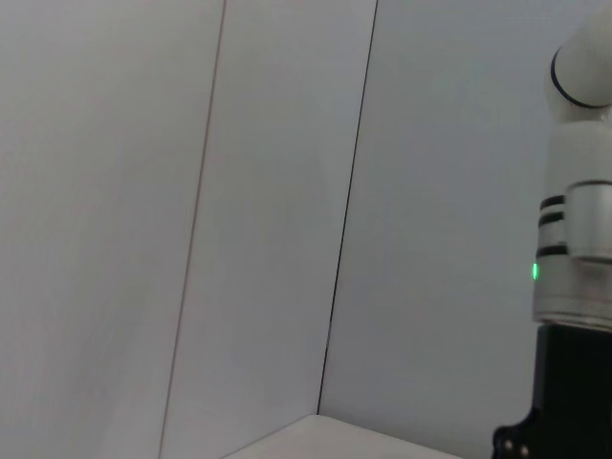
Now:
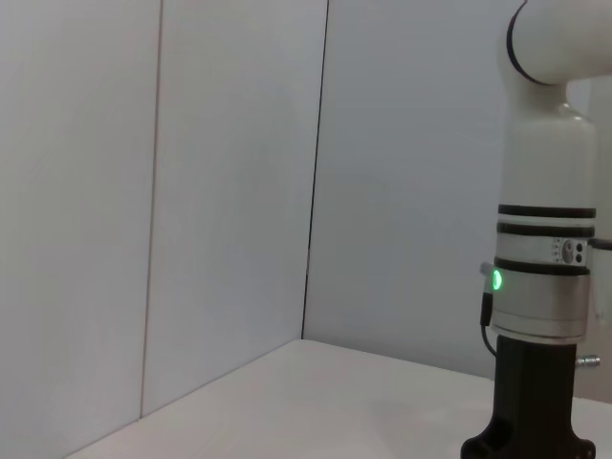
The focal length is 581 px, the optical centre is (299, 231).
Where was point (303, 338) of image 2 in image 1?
[319, 413]
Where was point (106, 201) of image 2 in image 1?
[143, 271]
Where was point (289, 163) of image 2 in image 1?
[317, 236]
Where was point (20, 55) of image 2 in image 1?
[80, 132]
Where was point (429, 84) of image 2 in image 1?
[459, 170]
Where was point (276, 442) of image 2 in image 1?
out of view
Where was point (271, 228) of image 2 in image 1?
[295, 300]
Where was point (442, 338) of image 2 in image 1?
[462, 425]
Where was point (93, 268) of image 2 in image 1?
[123, 337]
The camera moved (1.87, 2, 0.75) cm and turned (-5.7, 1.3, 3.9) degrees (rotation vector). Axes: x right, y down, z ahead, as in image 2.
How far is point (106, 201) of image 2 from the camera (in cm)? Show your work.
In image 1: (143, 271)
Lens distortion: small
Without the rotation = (143, 271) rotated by (5.7, -1.3, -3.9) degrees = (130, 224)
Disparity in x = 130 − 106 = 24 px
Pixels from centre = 130 − 299 = -169 px
Depth = (focal length × move right − pixels from centre × move ahead) / disparity = (581 × 1.87 − (-169) × 0.75) / 24 = (1086.47 − (-126.75)) / 24 = 1213.22 / 24 = 50.6 cm
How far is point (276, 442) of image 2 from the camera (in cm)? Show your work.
In image 1: out of view, so can't triangulate
Estimated depth ≈ 59.4 cm
